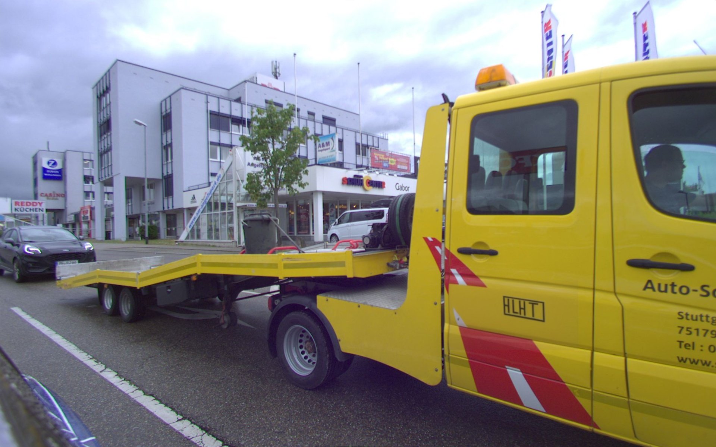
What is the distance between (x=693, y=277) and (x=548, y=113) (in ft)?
3.38

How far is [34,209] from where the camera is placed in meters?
53.8

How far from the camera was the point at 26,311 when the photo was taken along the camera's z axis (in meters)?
6.83

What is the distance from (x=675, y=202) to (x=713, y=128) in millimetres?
549

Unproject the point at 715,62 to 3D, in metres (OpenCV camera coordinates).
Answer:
(1.68, -0.72, 1.72)

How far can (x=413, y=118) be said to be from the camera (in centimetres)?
267

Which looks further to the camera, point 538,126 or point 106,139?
point 106,139

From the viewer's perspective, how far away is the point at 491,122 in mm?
2403

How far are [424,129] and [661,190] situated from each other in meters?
1.38

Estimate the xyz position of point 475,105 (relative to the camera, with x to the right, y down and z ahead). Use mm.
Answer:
(793, -728, 2396)

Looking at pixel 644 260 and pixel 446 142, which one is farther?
pixel 446 142

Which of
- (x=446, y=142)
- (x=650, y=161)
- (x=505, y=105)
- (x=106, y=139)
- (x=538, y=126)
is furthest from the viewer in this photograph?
(x=106, y=139)

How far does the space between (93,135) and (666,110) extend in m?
51.3

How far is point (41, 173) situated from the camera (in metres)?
70.7

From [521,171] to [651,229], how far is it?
68cm

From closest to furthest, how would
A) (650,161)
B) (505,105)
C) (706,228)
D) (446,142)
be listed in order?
(706,228), (650,161), (505,105), (446,142)

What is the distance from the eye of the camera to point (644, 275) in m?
1.81

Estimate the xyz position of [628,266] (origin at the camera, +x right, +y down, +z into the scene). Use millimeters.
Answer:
(1359, 212, 1828)

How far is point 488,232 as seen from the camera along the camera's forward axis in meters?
2.26

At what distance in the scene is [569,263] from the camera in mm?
1990

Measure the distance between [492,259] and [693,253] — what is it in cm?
89

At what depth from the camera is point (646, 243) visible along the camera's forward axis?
178cm
